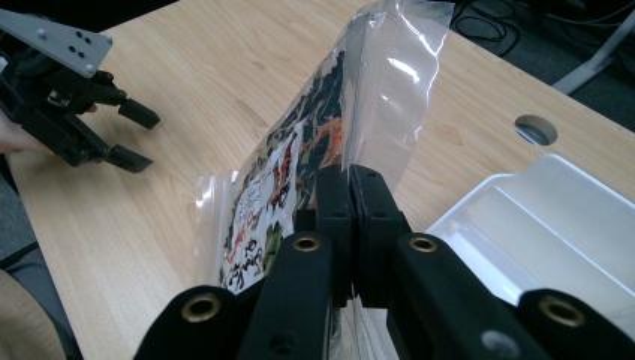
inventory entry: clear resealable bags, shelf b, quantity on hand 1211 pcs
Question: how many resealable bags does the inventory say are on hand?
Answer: the inventory lists 1211 pcs on hand.

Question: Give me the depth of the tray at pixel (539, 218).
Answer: 27.0 cm

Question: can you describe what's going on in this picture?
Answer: a black gripper is over a light wood table, pinching a clear plastic bag with something colourful and patterned inside. another black gripper is at the upper left, and a white tray sits on the right. some dark cables are on the floor past the table.

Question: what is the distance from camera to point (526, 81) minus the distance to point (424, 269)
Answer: 37.4 cm

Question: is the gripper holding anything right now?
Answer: yes, it's gripping a clear plastic bag with something colourful and patterned in it.

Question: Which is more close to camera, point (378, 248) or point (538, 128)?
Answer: Point (378, 248)

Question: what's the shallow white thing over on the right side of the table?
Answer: a white plastic tray

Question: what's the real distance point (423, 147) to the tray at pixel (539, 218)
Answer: 14.5 cm

